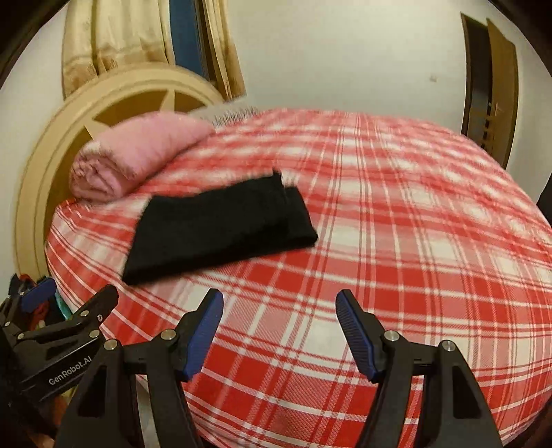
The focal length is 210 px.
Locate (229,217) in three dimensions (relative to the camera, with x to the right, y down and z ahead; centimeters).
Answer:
(-7.5, -3.0, 32.3)

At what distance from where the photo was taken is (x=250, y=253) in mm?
297

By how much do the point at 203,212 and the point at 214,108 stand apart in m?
1.102

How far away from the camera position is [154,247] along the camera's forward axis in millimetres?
292

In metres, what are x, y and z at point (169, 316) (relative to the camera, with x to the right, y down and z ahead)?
(-0.146, 0.107, 0.245)

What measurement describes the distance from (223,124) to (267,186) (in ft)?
2.902

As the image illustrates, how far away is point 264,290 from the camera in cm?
25.9

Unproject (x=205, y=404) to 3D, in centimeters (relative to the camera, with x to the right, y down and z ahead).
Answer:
(-7.8, 18.0, 16.5)

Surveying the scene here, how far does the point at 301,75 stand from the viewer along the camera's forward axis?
5.052 feet

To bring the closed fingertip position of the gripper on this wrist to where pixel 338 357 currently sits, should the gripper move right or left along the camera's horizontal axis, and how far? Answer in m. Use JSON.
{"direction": "right", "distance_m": 0.062}

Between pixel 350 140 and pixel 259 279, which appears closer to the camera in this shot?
pixel 259 279

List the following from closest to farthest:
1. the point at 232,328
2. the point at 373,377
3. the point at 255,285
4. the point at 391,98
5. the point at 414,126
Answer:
the point at 373,377
the point at 232,328
the point at 255,285
the point at 414,126
the point at 391,98

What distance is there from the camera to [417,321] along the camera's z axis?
0.196 meters

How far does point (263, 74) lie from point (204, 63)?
1.812ft

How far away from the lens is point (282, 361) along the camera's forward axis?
0.639ft

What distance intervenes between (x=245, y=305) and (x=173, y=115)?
0.838m

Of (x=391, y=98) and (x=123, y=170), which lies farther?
(x=391, y=98)

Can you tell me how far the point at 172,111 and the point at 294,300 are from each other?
1.401m

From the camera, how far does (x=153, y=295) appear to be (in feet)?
0.877

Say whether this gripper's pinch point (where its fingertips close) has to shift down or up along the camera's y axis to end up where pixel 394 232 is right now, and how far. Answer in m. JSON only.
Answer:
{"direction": "up", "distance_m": 0.043}

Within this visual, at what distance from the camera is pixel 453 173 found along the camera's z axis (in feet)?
1.476

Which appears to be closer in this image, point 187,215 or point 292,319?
point 292,319

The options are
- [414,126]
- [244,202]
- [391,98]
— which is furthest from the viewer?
[391,98]

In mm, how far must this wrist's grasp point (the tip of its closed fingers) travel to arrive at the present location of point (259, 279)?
146

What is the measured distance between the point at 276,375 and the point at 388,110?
2315 mm

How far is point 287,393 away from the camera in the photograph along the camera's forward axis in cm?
17.0

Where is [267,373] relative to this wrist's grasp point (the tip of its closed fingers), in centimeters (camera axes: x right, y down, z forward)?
(-1.3, 10.5, 5.8)
